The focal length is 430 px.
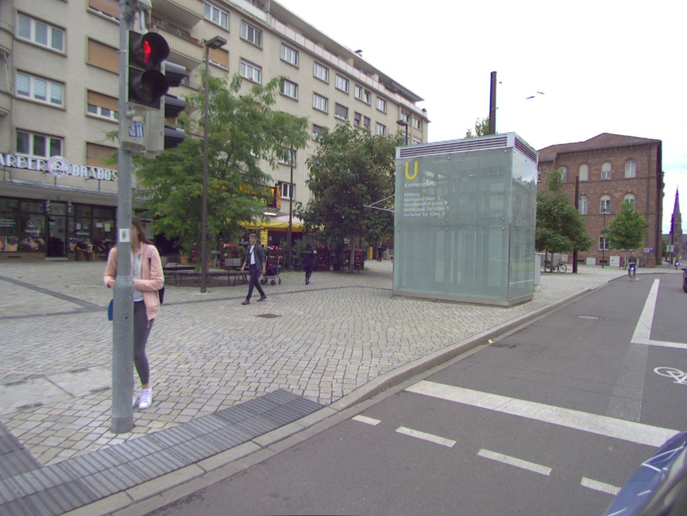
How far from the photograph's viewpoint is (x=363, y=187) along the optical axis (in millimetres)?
20392

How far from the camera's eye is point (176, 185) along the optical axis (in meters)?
14.4

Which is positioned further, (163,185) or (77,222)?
(77,222)

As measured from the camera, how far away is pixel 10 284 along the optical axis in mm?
11650

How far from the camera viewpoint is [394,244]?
13167mm

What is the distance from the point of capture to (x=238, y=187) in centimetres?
1609

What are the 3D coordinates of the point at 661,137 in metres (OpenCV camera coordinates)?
(42.31, -15.50, 60.08)

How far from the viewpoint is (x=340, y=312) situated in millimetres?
10067

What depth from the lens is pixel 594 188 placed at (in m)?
65.0

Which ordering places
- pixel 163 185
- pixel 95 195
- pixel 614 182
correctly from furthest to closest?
pixel 614 182, pixel 95 195, pixel 163 185

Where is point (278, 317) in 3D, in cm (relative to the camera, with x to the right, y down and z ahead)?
(-141, 123, 906)

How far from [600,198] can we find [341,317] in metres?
67.4

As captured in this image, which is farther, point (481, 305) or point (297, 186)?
point (297, 186)

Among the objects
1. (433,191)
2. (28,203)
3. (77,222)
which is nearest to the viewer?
(433,191)

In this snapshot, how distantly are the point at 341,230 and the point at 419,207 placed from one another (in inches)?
384

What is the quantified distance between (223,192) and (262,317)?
225 inches

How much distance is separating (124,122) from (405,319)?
683cm

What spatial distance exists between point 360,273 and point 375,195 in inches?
161

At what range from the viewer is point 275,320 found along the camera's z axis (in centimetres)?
856

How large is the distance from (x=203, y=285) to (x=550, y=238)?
28739mm

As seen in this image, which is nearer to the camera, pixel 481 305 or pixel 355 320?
pixel 355 320

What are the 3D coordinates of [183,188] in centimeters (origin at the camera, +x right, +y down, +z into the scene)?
(-469, -196, 1220)

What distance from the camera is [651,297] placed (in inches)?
619
